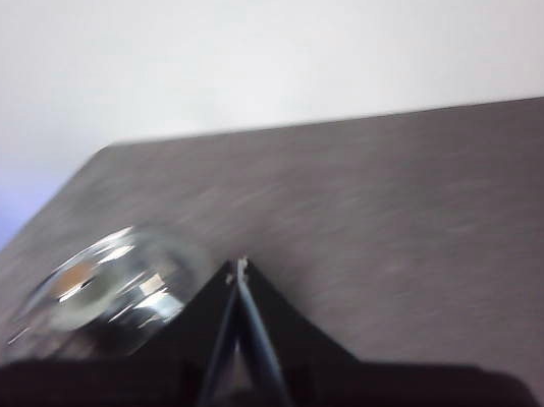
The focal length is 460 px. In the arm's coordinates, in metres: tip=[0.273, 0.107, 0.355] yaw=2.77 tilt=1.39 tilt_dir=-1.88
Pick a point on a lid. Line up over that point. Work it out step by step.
Lid: at (103, 288)
Where the gripper would land: below the picture
Gap right in the picture: about -0.188 m
Gap up in the picture: about 0.211 m
Picture right, in the arm's axes = (cos(yaw), sin(yaw)) = (cos(2.77), sin(2.77)) = (-0.932, 0.363)
Picture up, in the arm's axes = (-sin(yaw), cos(yaw)) = (-0.363, -0.932)
Move = gap right * picture right + gap up * picture up = -0.188 * (-0.932, 0.363) + 0.211 * (-0.363, -0.932) = (0.099, -0.265) m
New position = tip + move = (0.273, 0.107) + (0.099, -0.265) = (0.372, -0.158) m
Distance to move = sqrt(0.099^2 + (-0.265)^2) = 0.283 m
Lined up already (within 0.02 m)? 0.283 >= 0.02, so no
